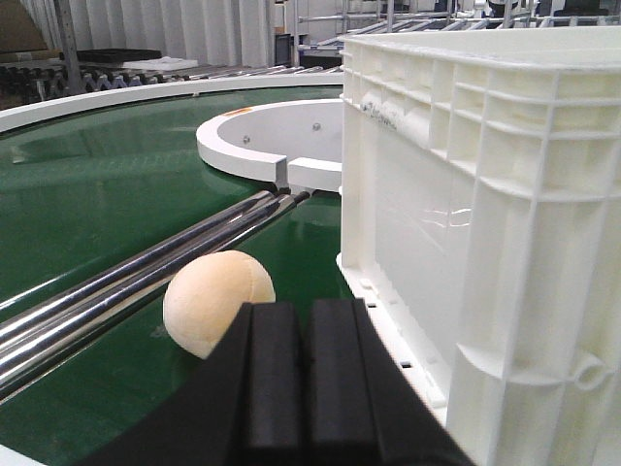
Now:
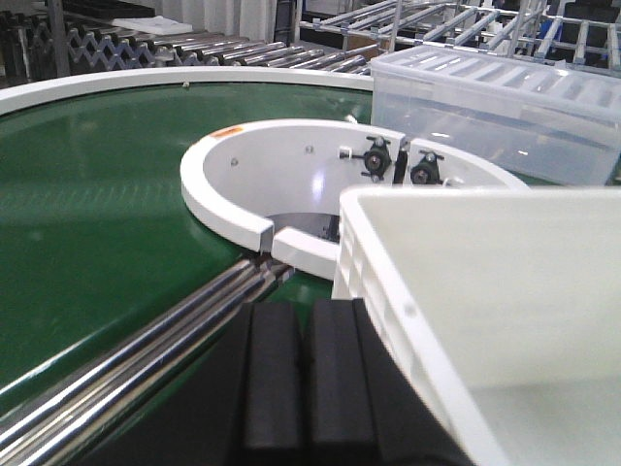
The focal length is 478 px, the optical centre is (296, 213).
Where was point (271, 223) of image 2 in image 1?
[285, 156]
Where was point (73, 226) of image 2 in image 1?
[99, 184]
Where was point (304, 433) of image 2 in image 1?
on the gripper
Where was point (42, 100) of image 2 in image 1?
[62, 112]
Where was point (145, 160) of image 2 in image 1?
[161, 141]
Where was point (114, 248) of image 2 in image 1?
[138, 194]
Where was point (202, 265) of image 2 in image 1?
[222, 198]
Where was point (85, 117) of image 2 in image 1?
[103, 121]
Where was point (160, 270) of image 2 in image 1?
[183, 204]
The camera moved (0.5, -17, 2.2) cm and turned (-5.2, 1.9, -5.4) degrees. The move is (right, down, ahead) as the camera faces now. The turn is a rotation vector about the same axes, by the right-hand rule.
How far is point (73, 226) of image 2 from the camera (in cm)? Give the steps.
Match in image 1: (99, 184)
Lens distortion: small
Without the rotation = (99, 184) rotated by (5.2, -1.9, 5.4) degrees = (84, 120)
Shift in y = 120 - 226 = -106 px
Pixels from centre = 120 - 213 = -93 px
Depth = (focal length * move down - pixels from centre * move ahead) / shift = (478 * (-17) - (-93) * 2.2) / (-106) = (-8126 - (-204.6)) / (-106) = -7921.4 / (-106) = 74.7 cm
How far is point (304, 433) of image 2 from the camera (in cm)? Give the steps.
Match in image 1: it moves with the camera, so can't triangulate
Depth by eye ≈ 8.1 cm
